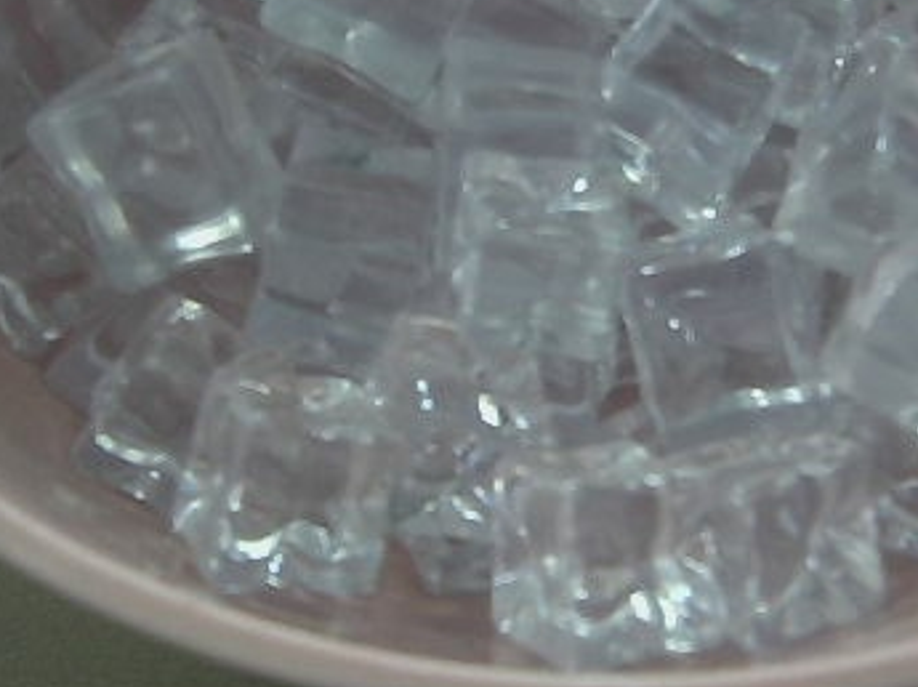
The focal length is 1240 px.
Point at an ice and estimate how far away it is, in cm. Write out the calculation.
Pixel: (155, 147)
Edge pixels: (78, 206), (250, 120)
Apparent size = sqrt((250 - 78)^2 + (206 - 120)^2) = 192 px
True size ≈ 2.4 cm
Depth = focal length * true size / apparent size = 1240 * 2.4 / 192 = 15.5 cm
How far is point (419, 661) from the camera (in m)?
0.096
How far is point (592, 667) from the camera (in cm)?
12.3
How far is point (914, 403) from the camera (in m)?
0.145
